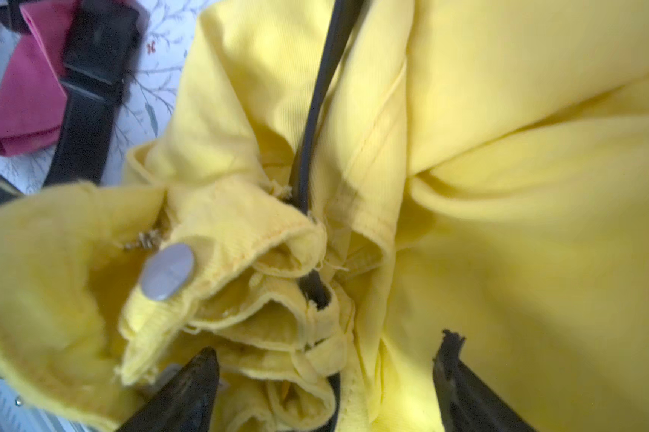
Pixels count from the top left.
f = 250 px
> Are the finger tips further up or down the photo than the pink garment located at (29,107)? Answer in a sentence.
The finger tips are further down in the photo.
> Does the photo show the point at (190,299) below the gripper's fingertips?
No.
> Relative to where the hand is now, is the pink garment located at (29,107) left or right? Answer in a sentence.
To line up with the pink garment located at (29,107), the gripper must shift left.
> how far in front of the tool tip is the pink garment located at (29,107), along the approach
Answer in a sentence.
Counting only the direction the gripper points, the pink garment located at (29,107) is ahead of the jaw tips by 20.9 centimeters.
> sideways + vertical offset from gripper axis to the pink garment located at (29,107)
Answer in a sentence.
The sideways and vertical offset from the gripper's axis to the pink garment located at (29,107) is 30.1 centimeters to the left and 7.0 centimeters up.
